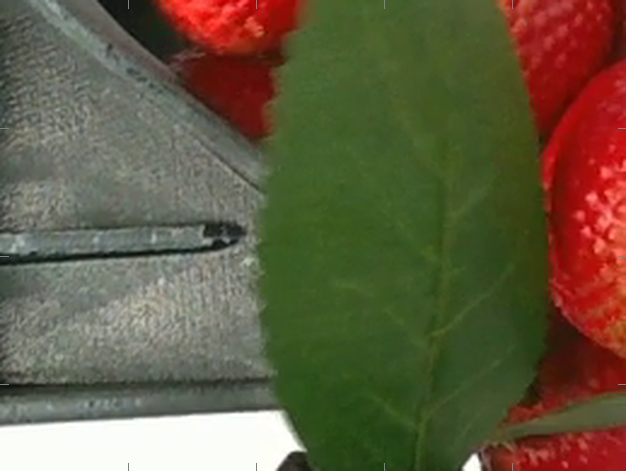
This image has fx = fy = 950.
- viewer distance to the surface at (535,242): 0.107 meters
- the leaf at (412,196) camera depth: 0.100 meters
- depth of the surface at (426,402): 0.106 meters
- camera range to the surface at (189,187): 0.138 meters
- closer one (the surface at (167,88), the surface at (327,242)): the surface at (327,242)
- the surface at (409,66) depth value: 0.097 meters
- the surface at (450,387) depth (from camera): 0.107 meters
